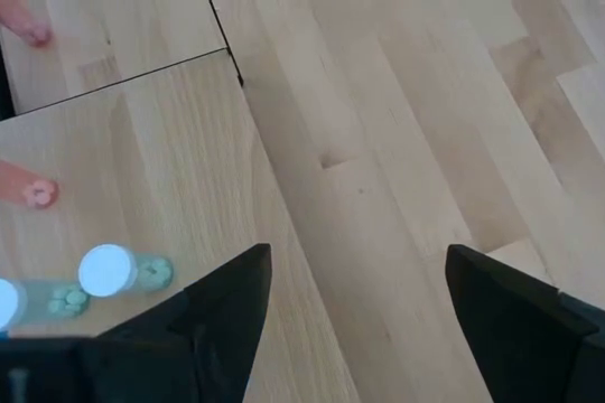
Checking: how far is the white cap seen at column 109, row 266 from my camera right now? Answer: The camera is 18.5 cm from the white cap seen at column 109, row 266.
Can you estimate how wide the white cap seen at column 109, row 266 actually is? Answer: Maybe 2.8 cm.
